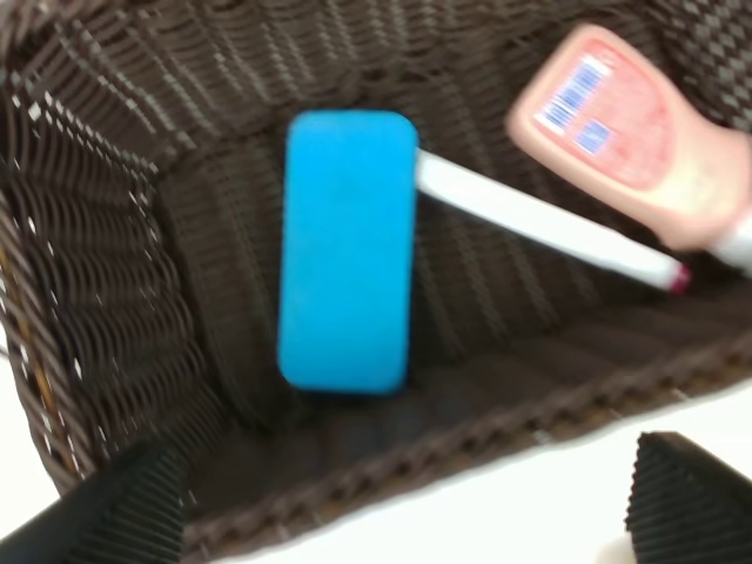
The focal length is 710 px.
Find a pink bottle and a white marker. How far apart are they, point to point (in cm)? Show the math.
Pink bottle: at (630, 128), depth ~ 28.2 cm
White marker: at (541, 222), depth ~ 29.5 cm
Difference in the image plane ~ 4.7 cm
Depth difference = 29.5 - 28.2 = 1.3 cm
Distance = sqrt(difference in the image plane**2 + depth difference**2) = sqrt(4.7**2 + 1.3**2) = 4.9 cm
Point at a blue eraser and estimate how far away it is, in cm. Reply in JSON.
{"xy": [350, 249], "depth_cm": 28.1}
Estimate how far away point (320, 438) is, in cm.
27.8
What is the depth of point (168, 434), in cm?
26.5
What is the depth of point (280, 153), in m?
0.318
